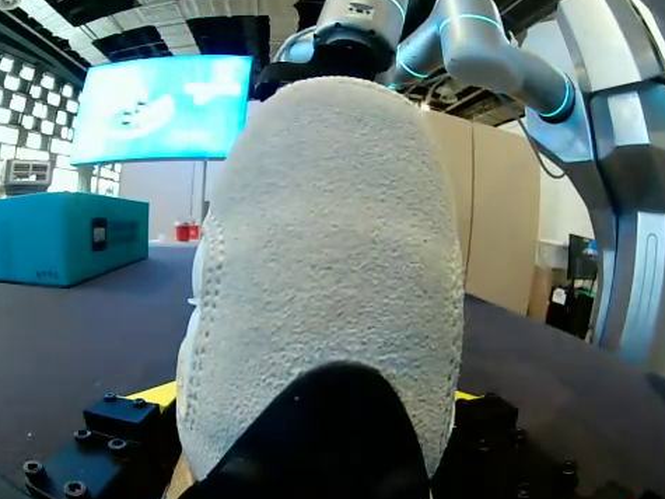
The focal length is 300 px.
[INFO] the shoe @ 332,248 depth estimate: 2 in
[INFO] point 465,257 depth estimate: 94 in
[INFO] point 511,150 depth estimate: 90 in
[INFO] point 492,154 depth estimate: 91 in
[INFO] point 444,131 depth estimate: 90 in
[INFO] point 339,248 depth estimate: 2 in
